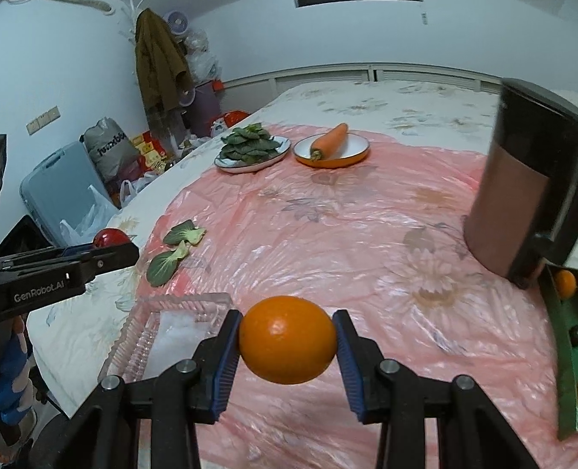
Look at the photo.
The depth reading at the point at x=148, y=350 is 27 centimetres.
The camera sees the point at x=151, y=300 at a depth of 31 centimetres.
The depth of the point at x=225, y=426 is 18 centimetres.
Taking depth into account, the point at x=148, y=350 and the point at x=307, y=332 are 27 centimetres apart.
